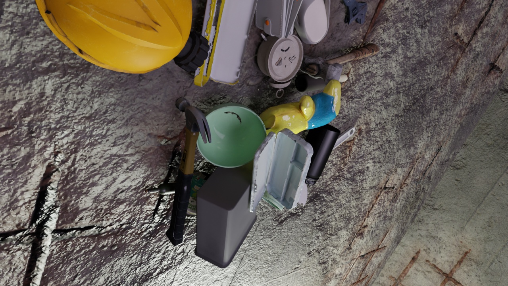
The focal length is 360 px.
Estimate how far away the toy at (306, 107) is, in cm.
85.5
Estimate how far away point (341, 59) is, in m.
0.93
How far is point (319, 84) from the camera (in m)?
0.95
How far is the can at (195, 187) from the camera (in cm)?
87.7
